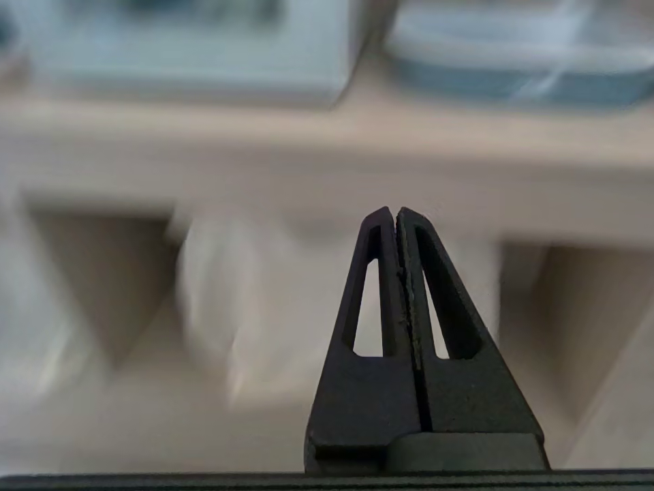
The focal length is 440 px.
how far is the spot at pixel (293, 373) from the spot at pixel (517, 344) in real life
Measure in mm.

432 mm

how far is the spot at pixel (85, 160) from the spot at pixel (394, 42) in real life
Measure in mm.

381 mm

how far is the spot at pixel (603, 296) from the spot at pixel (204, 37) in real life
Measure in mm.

655 mm

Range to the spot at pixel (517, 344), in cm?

83.2 cm

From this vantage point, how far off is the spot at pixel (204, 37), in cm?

49.4 cm

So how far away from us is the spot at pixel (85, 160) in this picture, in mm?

514 mm

